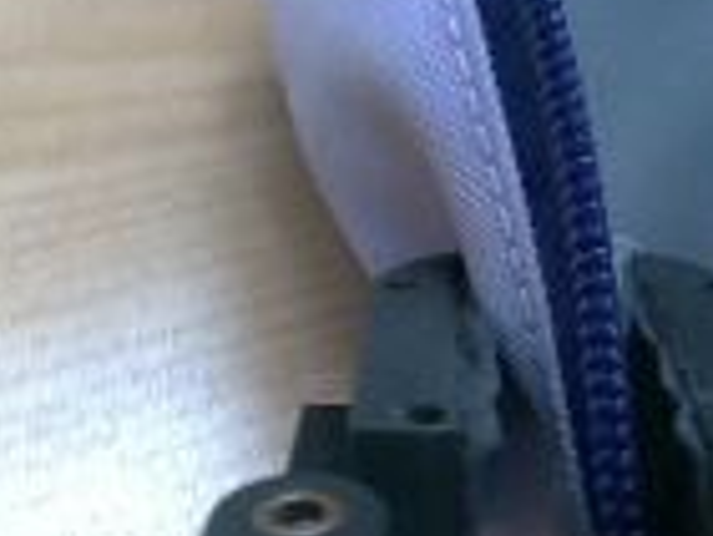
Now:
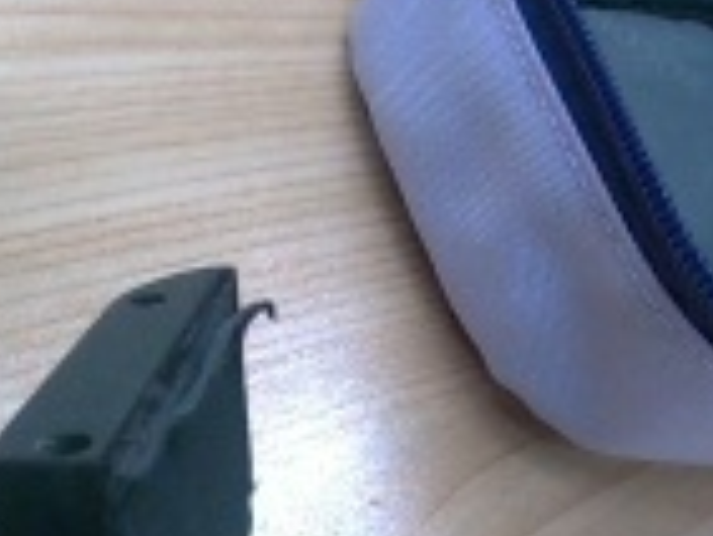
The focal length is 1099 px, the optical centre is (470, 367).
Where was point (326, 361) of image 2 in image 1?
out of view
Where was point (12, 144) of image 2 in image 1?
out of view
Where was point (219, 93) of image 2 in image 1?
[99, 226]
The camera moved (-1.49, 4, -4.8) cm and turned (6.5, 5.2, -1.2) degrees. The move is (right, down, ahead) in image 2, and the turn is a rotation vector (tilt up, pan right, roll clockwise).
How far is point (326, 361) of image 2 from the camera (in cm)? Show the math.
Same point in image 1: out of view, so can't triangulate
Depth by eye ~ 15.4 cm
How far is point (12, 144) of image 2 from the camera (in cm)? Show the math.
Same point in image 1: out of view, so can't triangulate
Depth by eye ~ 15.2 cm
